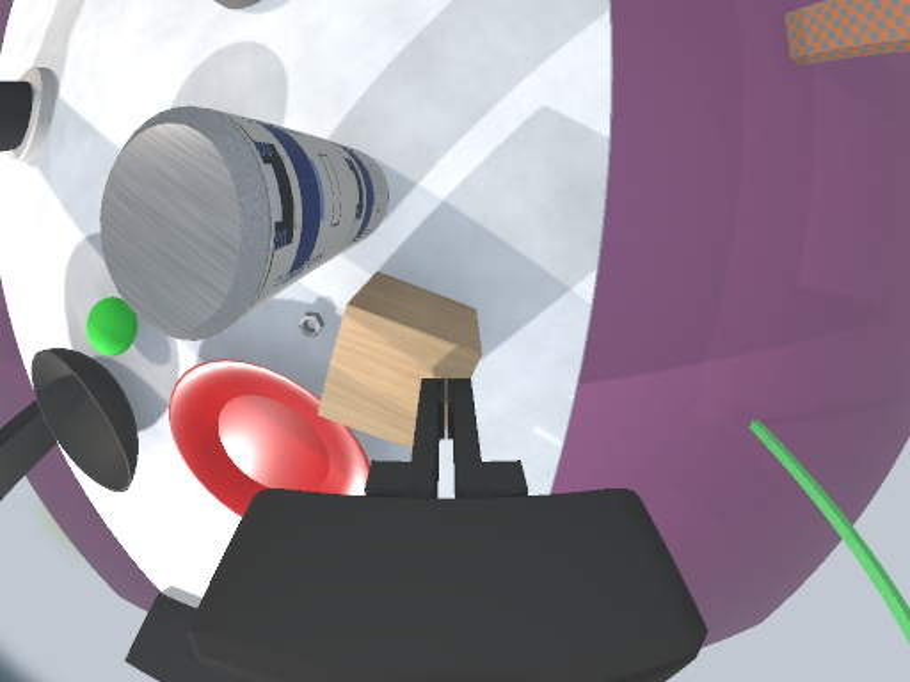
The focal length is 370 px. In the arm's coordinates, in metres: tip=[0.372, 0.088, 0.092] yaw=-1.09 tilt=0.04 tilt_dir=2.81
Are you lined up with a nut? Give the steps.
Nut: at (306, 327)
Going straight down, the gripper lands at: (446, 393)
Offset right in the image ≈ -0.084 m
Offset up in the image ≈ 0.008 m
Image right, in the arm's axes = (cos(yaw), sin(yaw)) = (cos(-1.09), sin(-1.09)) = (0.462, -0.887)
Image up, in the arm's axes = (-sin(yaw), cos(yaw)) = (0.887, 0.462)
Move = offset right * image right + offset up * image up = -0.084 * (0.462, -0.887) + 0.008 * (0.887, 0.462) = (-0.032, 0.078) m
New position = tip + move = (0.372, 0.088) + (-0.032, 0.078) = (0.340, 0.166) m
Length of the move = sqrt((-0.032)^2 + 0.078^2) = 0.084 m
Lined up (within 0.02 m)? 0.084 >= 0.02, so no
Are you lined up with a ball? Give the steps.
Ball: at (111, 325)
Going straight down, the gripper lands at: (446, 393)
Offset right in the image ≈ -0.229 m
Offset up in the image ≈ 0.021 m
Image right, in the arm's axes = (cos(yaw), sin(yaw)) = (cos(-1.09), sin(-1.09)) = (0.462, -0.887)
Image up, in the arm's axes = (-sin(yaw), cos(yaw)) = (0.887, 0.462)
Move = offset right * image right + offset up * image up = -0.229 * (0.462, -0.887) + 0.021 * (0.887, 0.462) = (-0.087, 0.213) m
New position = tip + move = (0.372, 0.088) + (-0.087, 0.213) = (0.285, 0.301) m
Length of the move = sqrt((-0.087)^2 + 0.213^2) = 0.230 m
Lined up (within 0.02 m)? 0.230 >= 0.02, so no
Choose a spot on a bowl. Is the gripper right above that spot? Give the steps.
Bowl: at (84, 418)
Going straight down, the gripper lands at: (446, 393)
Offset right in the image ≈ -0.370 m
Offset up in the image ≈ -0.086 m
Image right, in the arm's axes = (cos(yaw), sin(yaw)) = (cos(-1.09), sin(-1.09)) = (0.462, -0.887)
Image up, in the arm's axes = (-sin(yaw), cos(yaw)) = (0.887, 0.462)
Move = offset right * image right + offset up * image up = -0.370 * (0.462, -0.887) + (-0.086) * (0.887, 0.462) = (-0.247, 0.288) m
New position = tip + move = (0.372, 0.088) + (-0.247, 0.288) = (0.125, 0.376) m
Length of the move = sqrt((-0.247)^2 + 0.288^2) = 0.379 m
Lined up (within 0.02 m)? 0.379 >= 0.02, so no
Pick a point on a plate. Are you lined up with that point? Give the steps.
Plate: at (260, 436)
Going straight down, the gripper lands at: (446, 393)
Offset right in the image ≈ -0.139 m
Offset up in the image ≈ -0.078 m
Image right, in the arm's axes = (cos(yaw), sin(yaw)) = (cos(-1.09), sin(-1.09)) = (0.462, -0.887)
Image up, in the arm's axes = (-sin(yaw), cos(yaw)) = (0.887, 0.462)
Move = offset right * image right + offset up * image up = -0.139 * (0.462, -0.887) + (-0.078) * (0.887, 0.462) = (-0.133, 0.087) m
New position = tip + move = (0.372, 0.088) + (-0.133, 0.087) = (0.239, 0.175) m
Length of the move = sqrt((-0.133)^2 + 0.087^2) = 0.159 m
Lined up (within 0.02 m)? 0.159 >= 0.02, so no
